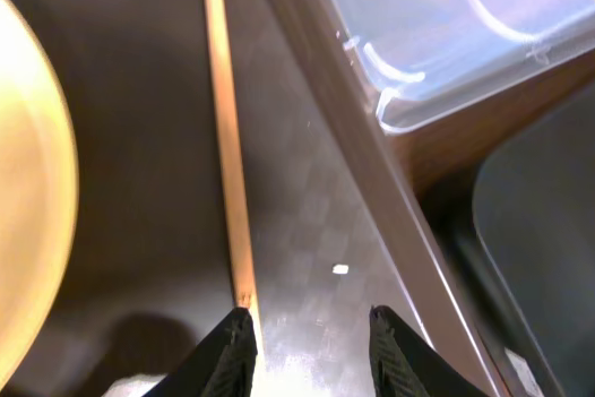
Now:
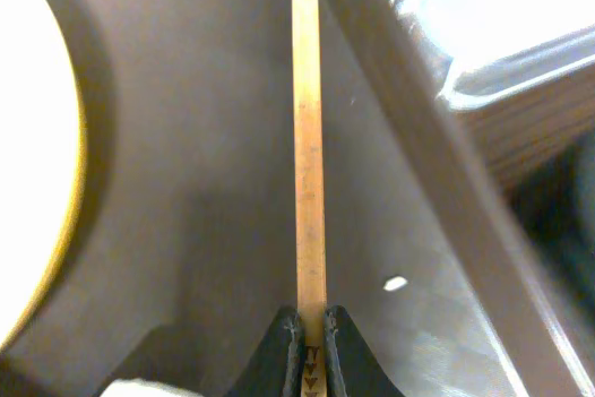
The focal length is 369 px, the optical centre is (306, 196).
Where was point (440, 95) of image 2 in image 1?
[374, 120]
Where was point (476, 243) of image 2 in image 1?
[400, 236]
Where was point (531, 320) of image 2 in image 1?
[434, 289]
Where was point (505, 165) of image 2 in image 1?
[417, 176]
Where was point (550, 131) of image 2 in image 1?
[446, 150]
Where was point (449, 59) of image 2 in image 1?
[379, 90]
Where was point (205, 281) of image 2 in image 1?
[186, 281]
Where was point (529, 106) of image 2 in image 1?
[434, 131]
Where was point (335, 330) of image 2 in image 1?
on the gripper
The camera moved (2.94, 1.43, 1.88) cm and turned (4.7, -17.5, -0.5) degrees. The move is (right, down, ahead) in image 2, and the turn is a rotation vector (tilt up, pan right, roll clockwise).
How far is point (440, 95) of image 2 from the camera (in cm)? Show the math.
Match in image 1: (374, 120)
Lens distortion: small
Without the rotation = (374, 120) rotated by (-4.7, 17.5, 0.5) degrees = (500, 146)
Disparity in x = 500 − 440 = 60 px
Pixels from centre = 500 − 306 = 194 px
Depth = (focal length × move right − pixels from centre × move ahead) / disparity = (369 × 2.94 − 194 × 1.88) / 60 = (1084.86 − 364.72) / 60 = 720.14 / 60 = 12.0 cm
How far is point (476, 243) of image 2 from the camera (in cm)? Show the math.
Match in image 1: (400, 236)
Lens distortion: small
Without the rotation = (400, 236) rotated by (-4.7, 17.5, 0.5) degrees = (537, 277)
Disparity in x = 537 − 476 = 61 px
Pixels from centre = 537 − 306 = 231 px
Depth = (focal length × move right − pixels from centre × move ahead) / disparity = (369 × 2.94 − 231 × 1.88) / 61 = (1084.86 − 434.28) / 61 = 650.58 / 61 = 10.7 cm
